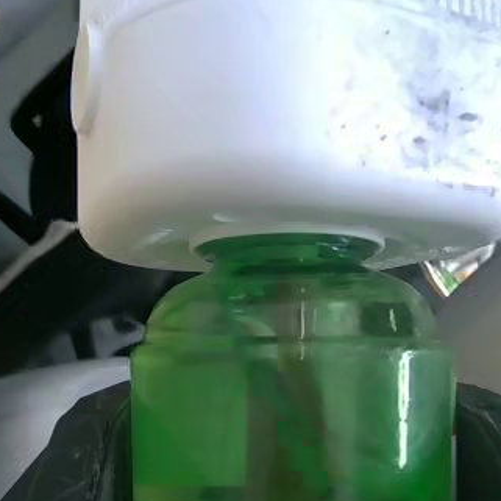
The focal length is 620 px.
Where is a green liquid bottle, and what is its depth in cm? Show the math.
Position in the image: (294, 442)
Edges: (131, 405), (454, 405)
Size in the image = 454 - 131 = 323 px
True size ≈ 4.0 cm
Depth = focal length × true size / size in the image = 620 × 4.0 / 323 = 7.7 cm
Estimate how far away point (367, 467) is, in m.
0.07
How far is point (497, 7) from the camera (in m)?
0.07
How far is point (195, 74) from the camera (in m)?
0.06
